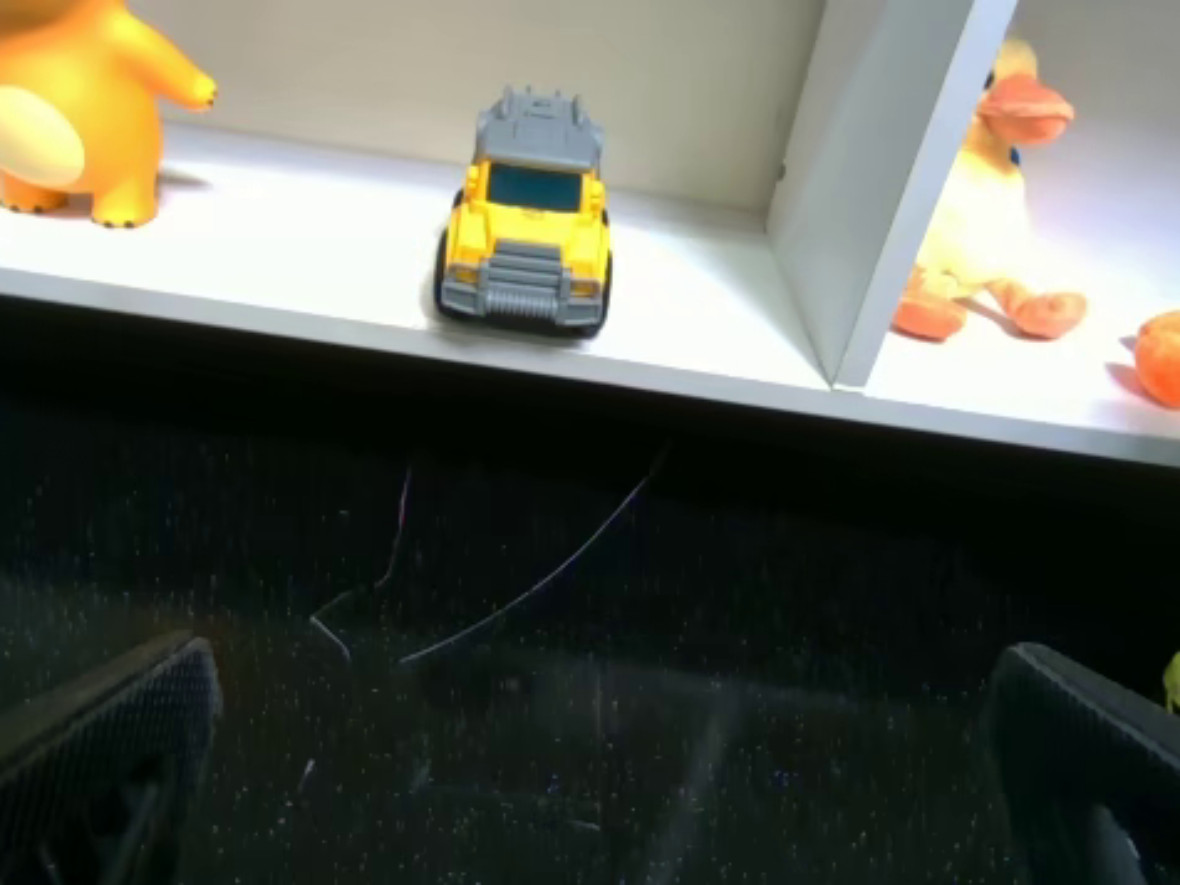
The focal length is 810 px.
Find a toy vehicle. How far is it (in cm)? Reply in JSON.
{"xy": [524, 271], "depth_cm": 26.6}
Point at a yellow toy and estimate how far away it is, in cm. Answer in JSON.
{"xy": [70, 63], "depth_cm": 28.8}
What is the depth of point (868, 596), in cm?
34.7
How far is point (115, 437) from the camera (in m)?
0.365
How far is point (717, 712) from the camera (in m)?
0.285
